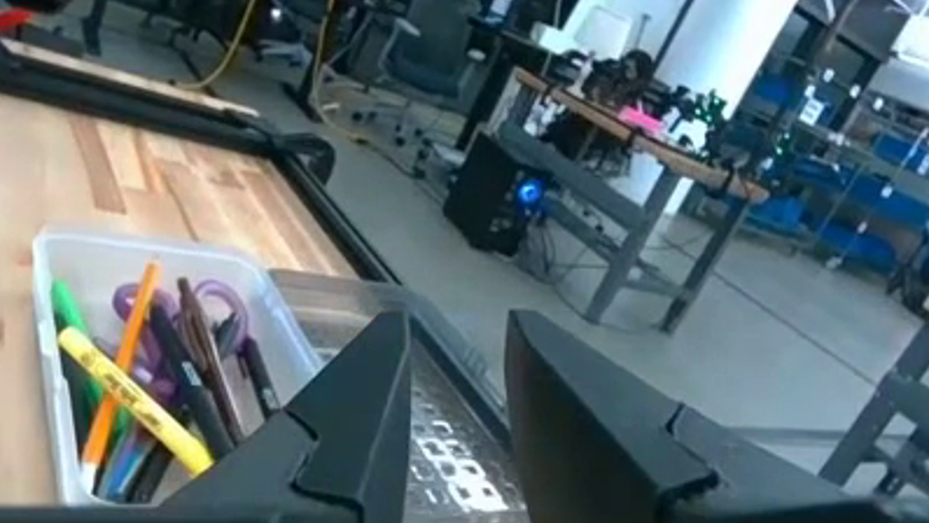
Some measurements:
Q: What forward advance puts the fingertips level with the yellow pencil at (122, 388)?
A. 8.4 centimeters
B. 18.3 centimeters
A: B
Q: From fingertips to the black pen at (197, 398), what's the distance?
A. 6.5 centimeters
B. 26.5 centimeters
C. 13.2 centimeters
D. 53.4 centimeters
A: B
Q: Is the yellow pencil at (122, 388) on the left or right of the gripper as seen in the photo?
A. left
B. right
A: A
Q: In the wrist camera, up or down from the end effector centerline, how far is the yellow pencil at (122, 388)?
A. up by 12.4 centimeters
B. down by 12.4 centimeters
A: B
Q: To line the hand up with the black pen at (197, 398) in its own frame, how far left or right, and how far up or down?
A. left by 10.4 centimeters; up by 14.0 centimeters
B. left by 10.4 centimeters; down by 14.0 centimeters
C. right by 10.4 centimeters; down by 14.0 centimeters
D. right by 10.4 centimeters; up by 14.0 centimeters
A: B
